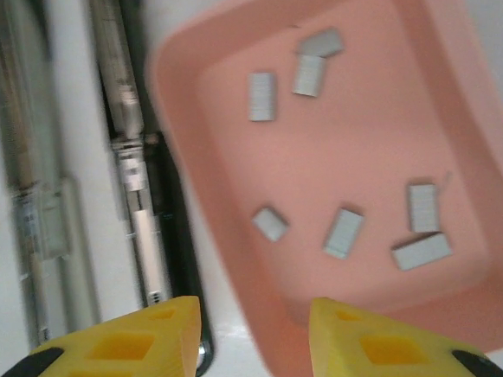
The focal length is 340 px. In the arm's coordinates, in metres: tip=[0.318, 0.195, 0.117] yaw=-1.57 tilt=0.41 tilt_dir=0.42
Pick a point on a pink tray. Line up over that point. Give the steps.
Pink tray: at (406, 111)
Spot straight below the gripper: (285, 235)
Gap right in the image ≈ 0.062 m
Gap up in the image ≈ 0.068 m
Image right, in the arm's axes = (cos(yaw), sin(yaw)) = (cos(-1.57), sin(-1.57)) = (0.001, -1.000)
Image up, in the arm's axes = (-sin(yaw), cos(yaw)) = (1.000, 0.001)
Move = gap right × image right + gap up × image up = 0.062 × (0.001, -1.000) + 0.068 × (1.000, 0.001) = (0.068, -0.062) m
Target = tip + move = (0.318, 0.195) + (0.068, -0.062) = (0.386, 0.133) m
Distance to move = √(0.068² + (-0.062)²) = 0.092 m
Lined up already (within 0.02 m)? 0.092 ≥ 0.02, so no
